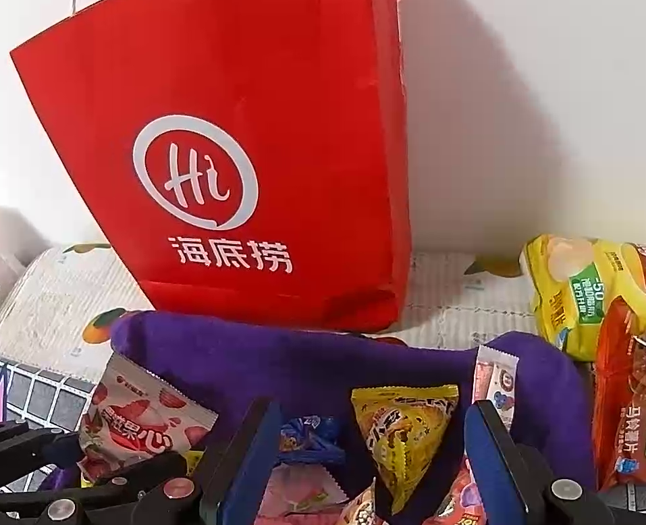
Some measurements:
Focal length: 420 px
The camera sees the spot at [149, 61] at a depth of 7.1 inches.
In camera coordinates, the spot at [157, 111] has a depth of 8.0 inches.
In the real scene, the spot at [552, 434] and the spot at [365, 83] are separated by 8.6 inches, point to point.
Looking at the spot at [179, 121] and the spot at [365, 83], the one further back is the spot at [179, 121].
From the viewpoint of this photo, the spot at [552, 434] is 8.0 inches away.
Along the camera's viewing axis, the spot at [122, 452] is 6.8 inches out.
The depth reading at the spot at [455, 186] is 13.3 inches.
